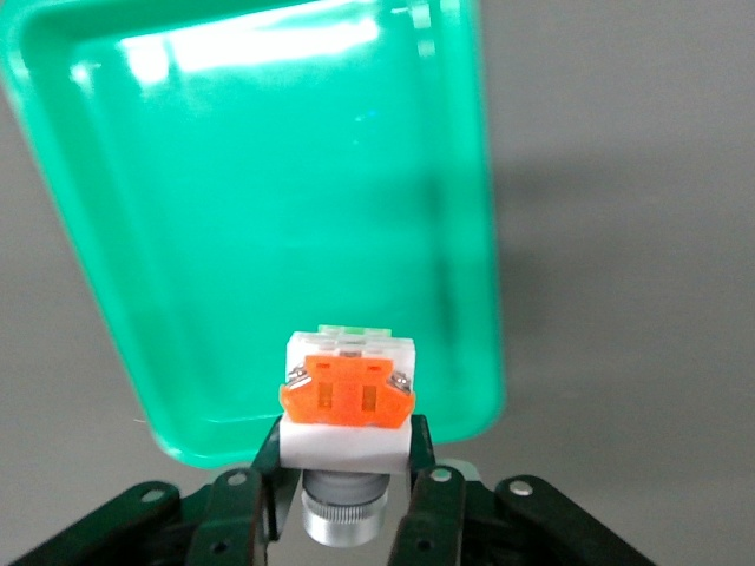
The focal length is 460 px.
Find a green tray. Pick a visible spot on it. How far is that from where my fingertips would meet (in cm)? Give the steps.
Where the fingertips would meet: pixel (352, 460), depth ≈ 16.4 cm
Green tray: pixel (235, 212), depth ≈ 31.2 cm
Forward = object depth - fingertip depth = 31.2 - 16.4 = 14.8 cm
Right of the fingertips ≈ -8.9 cm
Down from the fingertips ≈ -11.4 cm
Total distance = sqrt(forward^2 + right^2 + down^2) = sqrt(14.8^2 + (-8.9)^2 + (-11.4)^2) = 20.7 cm
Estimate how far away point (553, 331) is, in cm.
34.6
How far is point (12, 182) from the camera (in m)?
0.307
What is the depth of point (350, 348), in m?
0.140
